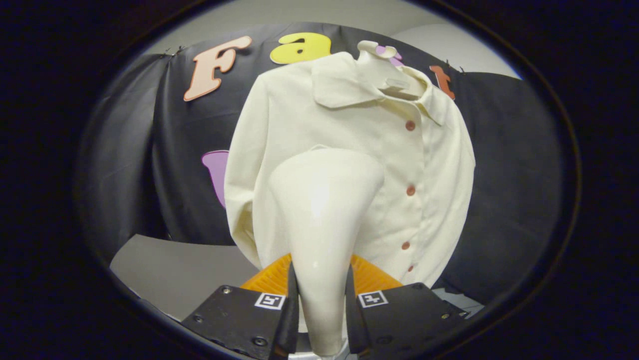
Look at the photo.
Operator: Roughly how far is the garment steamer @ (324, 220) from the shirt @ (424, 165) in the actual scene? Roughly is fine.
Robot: Approx. 18 cm
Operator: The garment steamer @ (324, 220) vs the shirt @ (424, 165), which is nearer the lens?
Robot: The garment steamer
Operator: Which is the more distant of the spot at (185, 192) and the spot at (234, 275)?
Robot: The spot at (185, 192)
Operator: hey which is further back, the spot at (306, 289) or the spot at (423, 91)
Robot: The spot at (423, 91)
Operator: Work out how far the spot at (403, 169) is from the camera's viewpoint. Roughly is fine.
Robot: Approx. 19 cm
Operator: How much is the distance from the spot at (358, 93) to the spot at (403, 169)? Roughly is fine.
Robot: Approx. 12 cm
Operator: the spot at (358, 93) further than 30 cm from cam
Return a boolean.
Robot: False
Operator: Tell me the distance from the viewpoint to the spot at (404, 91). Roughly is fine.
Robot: Approx. 18 cm
